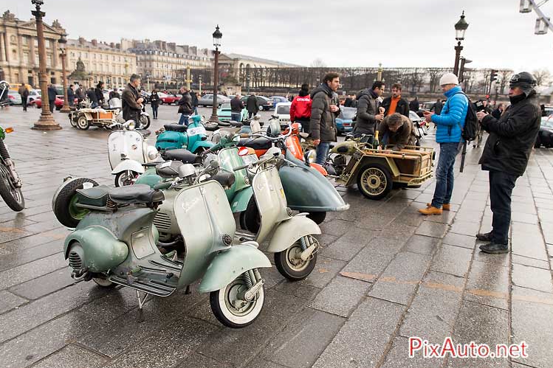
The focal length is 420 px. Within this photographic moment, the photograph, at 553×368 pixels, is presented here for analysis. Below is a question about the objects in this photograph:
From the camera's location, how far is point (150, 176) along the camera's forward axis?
4.46 m

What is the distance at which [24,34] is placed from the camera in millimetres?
8000

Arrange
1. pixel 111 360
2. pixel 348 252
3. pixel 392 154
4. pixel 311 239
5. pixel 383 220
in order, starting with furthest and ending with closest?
pixel 392 154 > pixel 383 220 > pixel 348 252 > pixel 311 239 > pixel 111 360

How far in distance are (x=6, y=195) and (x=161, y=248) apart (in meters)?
2.52

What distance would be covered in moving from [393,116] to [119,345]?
18.5ft

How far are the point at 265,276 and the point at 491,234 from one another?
2.57m

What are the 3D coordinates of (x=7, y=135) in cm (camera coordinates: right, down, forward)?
(-766, -139, 1197)

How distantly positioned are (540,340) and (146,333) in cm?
255

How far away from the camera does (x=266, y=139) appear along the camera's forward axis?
4.42 meters

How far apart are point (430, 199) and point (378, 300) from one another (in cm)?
400

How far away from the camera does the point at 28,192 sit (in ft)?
20.0

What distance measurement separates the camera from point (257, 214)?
14.4 feet

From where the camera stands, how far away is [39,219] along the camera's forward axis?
16.0ft

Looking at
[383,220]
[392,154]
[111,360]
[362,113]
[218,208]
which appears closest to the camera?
[111,360]

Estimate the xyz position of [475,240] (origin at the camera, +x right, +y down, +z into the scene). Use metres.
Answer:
(2.25, 0.63, 4.75)

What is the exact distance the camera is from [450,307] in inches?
124

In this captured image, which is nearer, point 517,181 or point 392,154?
point 392,154

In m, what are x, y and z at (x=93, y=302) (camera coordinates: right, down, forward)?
(-1.33, 0.86, 3.05)

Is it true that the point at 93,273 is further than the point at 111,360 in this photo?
Yes

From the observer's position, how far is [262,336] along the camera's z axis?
105 inches

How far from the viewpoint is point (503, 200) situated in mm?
4282

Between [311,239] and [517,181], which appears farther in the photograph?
[517,181]

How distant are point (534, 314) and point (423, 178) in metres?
3.52
